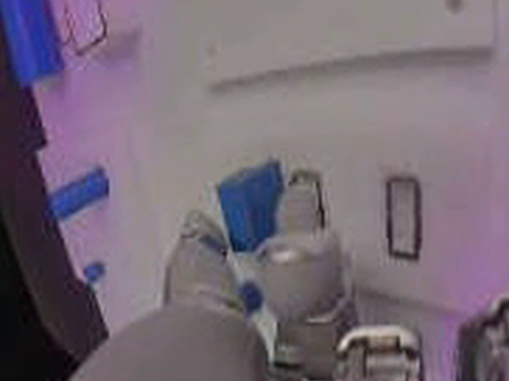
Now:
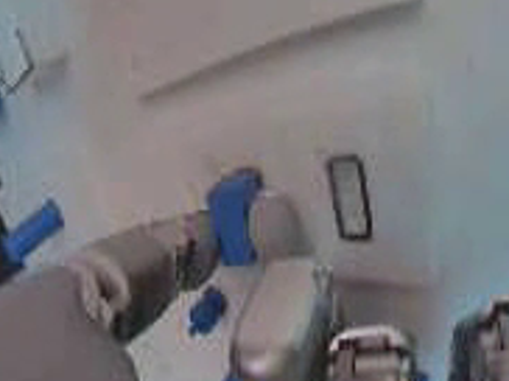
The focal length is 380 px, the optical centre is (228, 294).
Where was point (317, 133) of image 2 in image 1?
[380, 152]
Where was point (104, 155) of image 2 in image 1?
[164, 134]
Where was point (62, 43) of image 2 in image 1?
[138, 18]
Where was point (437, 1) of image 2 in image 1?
[508, 53]
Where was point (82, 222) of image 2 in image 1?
[128, 195]
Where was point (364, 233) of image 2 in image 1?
[412, 254]
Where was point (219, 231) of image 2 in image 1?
moved
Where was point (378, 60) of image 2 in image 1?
[446, 96]
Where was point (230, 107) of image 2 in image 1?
[300, 112]
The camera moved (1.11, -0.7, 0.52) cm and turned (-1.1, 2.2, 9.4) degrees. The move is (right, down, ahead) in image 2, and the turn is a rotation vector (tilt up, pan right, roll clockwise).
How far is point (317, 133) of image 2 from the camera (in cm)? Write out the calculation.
Match in image 1: (380, 152)
Lens distortion: too large to triangulate
Depth by eye ≈ 10.9 cm
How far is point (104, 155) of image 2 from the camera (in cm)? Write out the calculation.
Match in image 1: (164, 134)
Lens distortion: too large to triangulate
Depth by eye ≈ 17.9 cm
